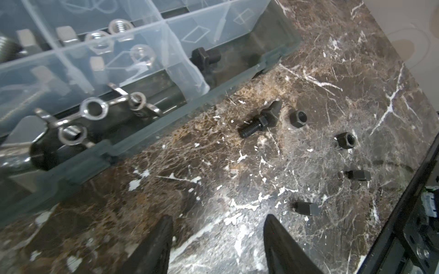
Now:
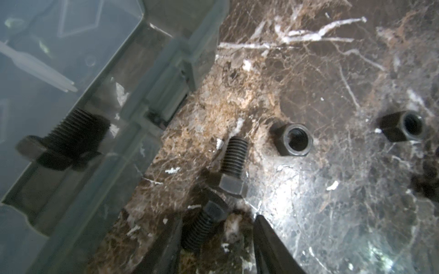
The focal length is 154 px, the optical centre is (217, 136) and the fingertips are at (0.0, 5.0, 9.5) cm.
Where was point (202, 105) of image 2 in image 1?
[263, 83]
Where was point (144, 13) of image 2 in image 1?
[251, 29]
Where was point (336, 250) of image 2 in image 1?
[304, 178]
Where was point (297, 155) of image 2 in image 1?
[300, 123]
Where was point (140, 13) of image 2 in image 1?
[250, 29]
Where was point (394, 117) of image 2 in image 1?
[343, 133]
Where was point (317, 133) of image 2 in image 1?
[309, 124]
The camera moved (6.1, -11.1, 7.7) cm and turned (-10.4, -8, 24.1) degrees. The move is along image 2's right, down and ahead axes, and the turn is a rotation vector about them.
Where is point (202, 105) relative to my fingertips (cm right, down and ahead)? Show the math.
Match in image 1: (263, 83)
Lens distortion: small
With the camera's turn undone = (263, 83) rotated by (10.4, 8, -24.1) degrees = (256, 25)
Parallax in y = 25 - 105 = -80 px
Pixels from centre = 25 - 136 = -111 px
Depth = (focal length * move down - pixels from centre * move ahead) / parallax = (154 * (-11.1) - (-111) * 7.7) / (-80) = (-1709.4 - (-854.7)) / (-80) = -854.7 / (-80) = 10.7 cm
Right of the camera ≈ -1.0 cm
Down from the camera ≈ -2.0 cm
Offset = (right, down, depth) - fingertips = (-1.0, -2.0, 10.7) - (0.0, 5.0, 9.5) = (-1.0, -7.0, 1.2) cm
Between the fingers? no
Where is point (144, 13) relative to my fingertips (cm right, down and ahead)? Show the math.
Match in image 1: (251, 29)
Lens distortion: small, but non-square pixels can throw off triangulation
Estimated depth ≈ 11.2 cm
Right of the camera ≈ -5.4 cm
Down from the camera ≈ -8.4 cm
Offset = (right, down, depth) - fingertips = (-5.4, -8.4, 11.2) - (0.0, 5.0, 9.5) = (-5.4, -13.4, 1.7) cm
Between the fingers? no
